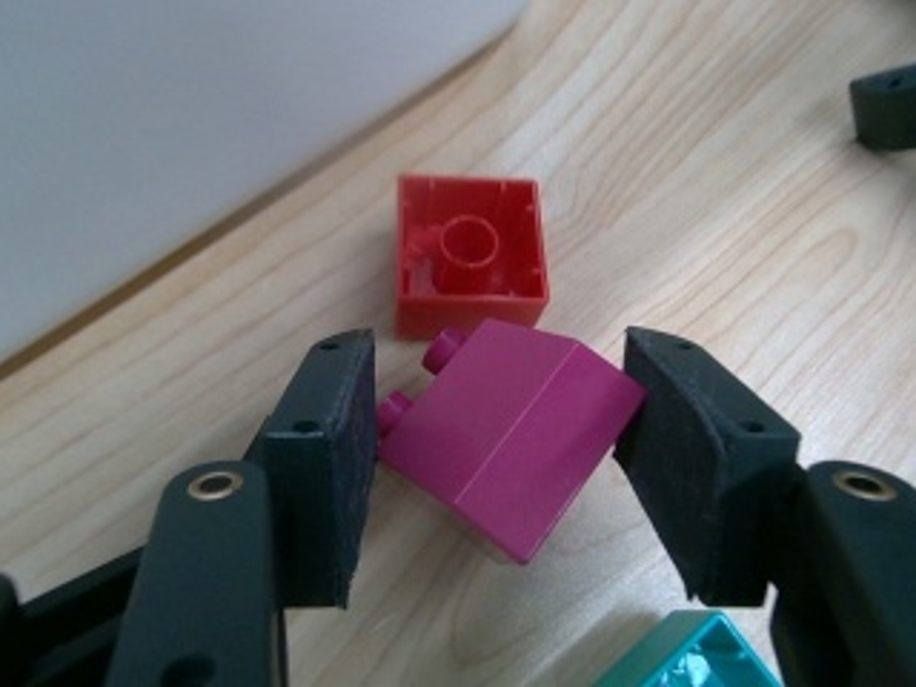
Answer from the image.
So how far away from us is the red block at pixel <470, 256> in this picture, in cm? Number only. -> 13.4
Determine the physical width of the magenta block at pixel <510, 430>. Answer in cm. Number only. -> 3.1
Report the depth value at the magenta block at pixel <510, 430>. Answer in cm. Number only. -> 8.9
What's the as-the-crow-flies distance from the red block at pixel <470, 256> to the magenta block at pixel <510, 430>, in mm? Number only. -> 55
